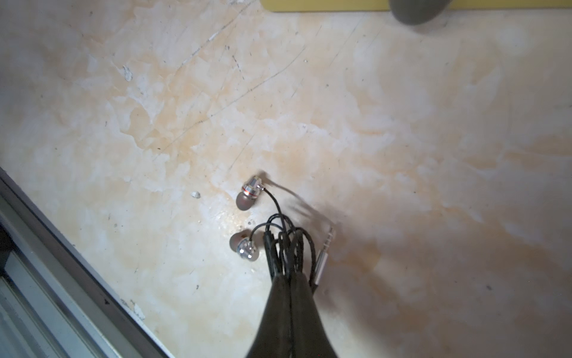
Question: Distance of the silver plug at x=323, y=257 from the lens?
Answer: I'd say 12.3 centimetres.

Question: Tell me how far into the scene the surface at x=355, y=46 sits, measured from the camera.
Answer: About 12.8 centimetres from the camera.

Question: Guess how far the surface at x=279, y=53 is from the lens.
Answer: It's 14.2 centimetres away.

